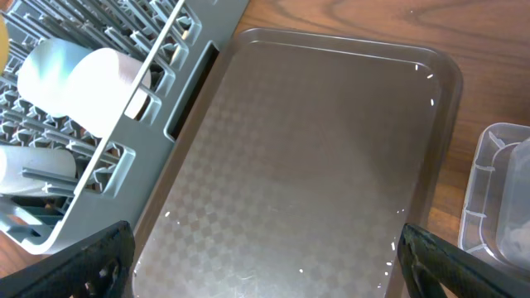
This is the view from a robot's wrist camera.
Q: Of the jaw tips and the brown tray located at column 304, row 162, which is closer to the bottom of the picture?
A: the jaw tips
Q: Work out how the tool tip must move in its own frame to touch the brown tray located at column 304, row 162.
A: right 4.7 cm, then down 7.4 cm, then forward 20.5 cm
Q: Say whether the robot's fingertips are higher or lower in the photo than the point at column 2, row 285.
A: higher
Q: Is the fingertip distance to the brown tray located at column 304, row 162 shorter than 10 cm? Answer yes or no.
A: no
